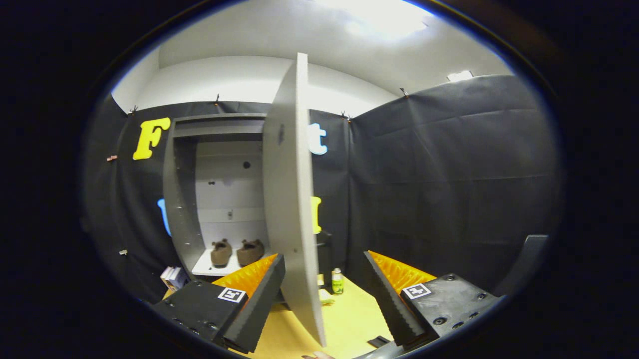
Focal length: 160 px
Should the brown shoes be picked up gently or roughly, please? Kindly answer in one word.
Gently
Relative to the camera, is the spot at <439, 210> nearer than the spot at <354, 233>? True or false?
True.
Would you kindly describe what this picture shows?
A two-jawed gripper with orange inner parts is in front of an open grey cabinet holding a pair of brown shoes, with dark curtains and colourful letters around it.
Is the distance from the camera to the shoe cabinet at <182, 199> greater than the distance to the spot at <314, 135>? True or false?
False.
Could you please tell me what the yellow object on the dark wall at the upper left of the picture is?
It is a yellow letter F.
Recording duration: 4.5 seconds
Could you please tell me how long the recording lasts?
4.5 seconds
